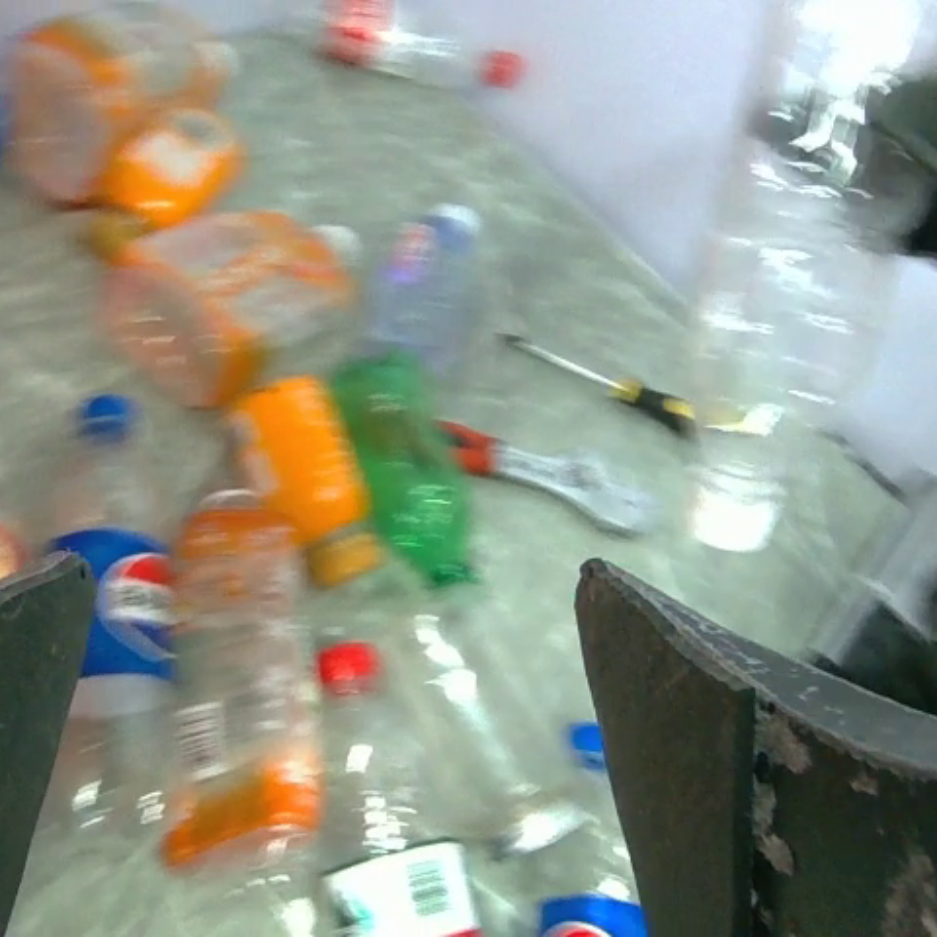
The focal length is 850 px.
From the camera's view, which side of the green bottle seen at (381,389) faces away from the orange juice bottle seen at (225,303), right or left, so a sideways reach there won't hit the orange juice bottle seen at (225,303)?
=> right
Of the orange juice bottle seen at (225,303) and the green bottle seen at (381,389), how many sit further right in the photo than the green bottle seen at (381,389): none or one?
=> none
